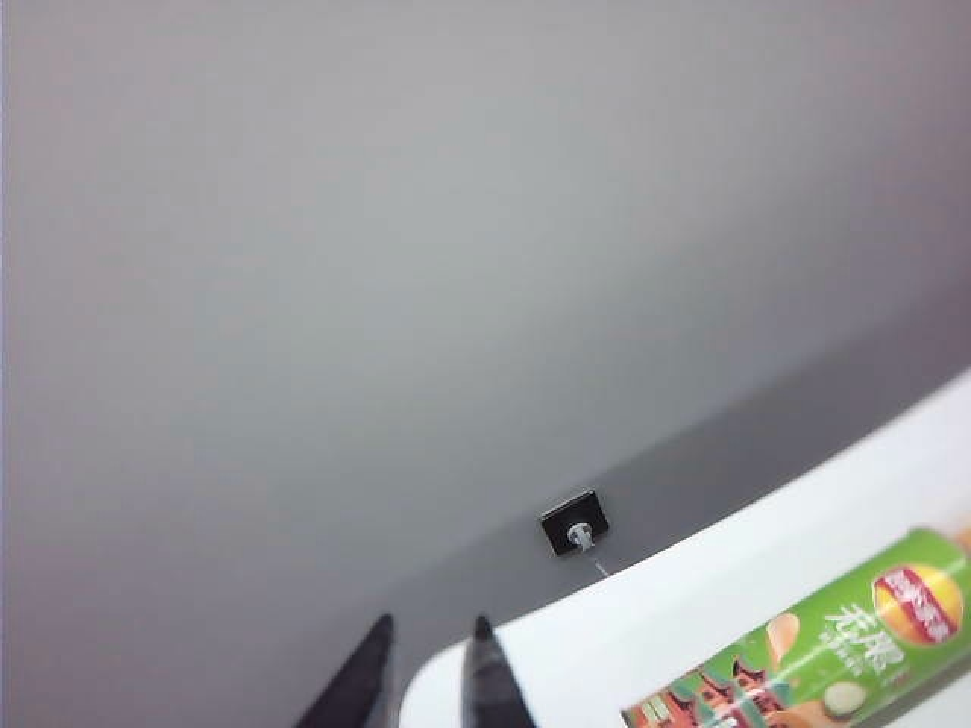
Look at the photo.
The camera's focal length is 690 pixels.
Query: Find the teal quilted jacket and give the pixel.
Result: This image doesn't seem to have a teal quilted jacket in it.
